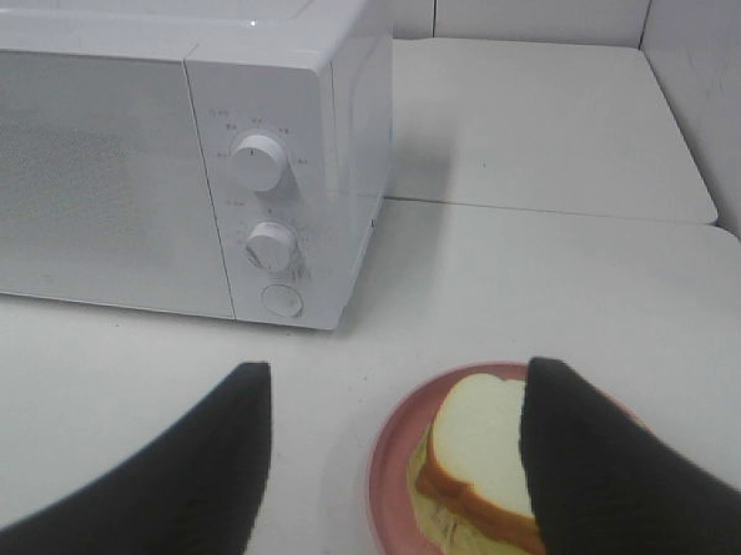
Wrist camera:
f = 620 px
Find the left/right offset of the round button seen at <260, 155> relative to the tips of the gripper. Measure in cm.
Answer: 9 centimeters to the left, roughly.
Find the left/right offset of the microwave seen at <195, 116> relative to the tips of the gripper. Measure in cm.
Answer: 13 centimeters to the left, roughly.
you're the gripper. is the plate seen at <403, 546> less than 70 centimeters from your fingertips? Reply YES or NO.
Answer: YES
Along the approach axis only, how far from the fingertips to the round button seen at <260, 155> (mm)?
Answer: The round button seen at <260, 155>: 322 millimeters.
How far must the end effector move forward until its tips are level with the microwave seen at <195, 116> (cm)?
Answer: Looks like 34 centimeters.
